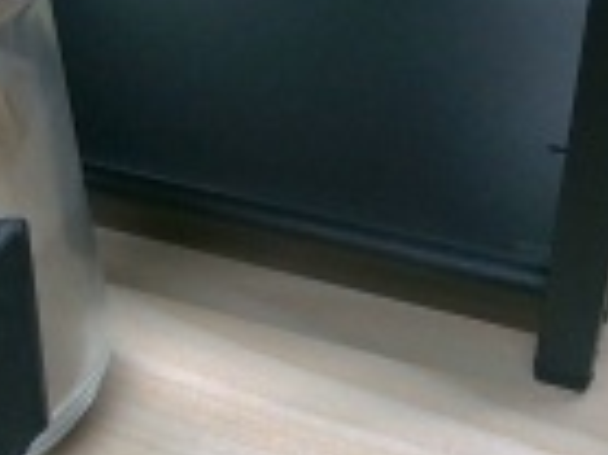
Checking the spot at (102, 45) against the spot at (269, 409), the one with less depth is the spot at (269, 409).
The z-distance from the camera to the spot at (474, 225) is 23.8 cm.
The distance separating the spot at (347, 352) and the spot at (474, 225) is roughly 4.6 cm.
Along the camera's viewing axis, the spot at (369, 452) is 20.0 cm out.
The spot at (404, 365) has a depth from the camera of 21.9 cm.
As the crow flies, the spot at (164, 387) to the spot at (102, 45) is 15.3 cm.
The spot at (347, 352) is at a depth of 22.3 cm.
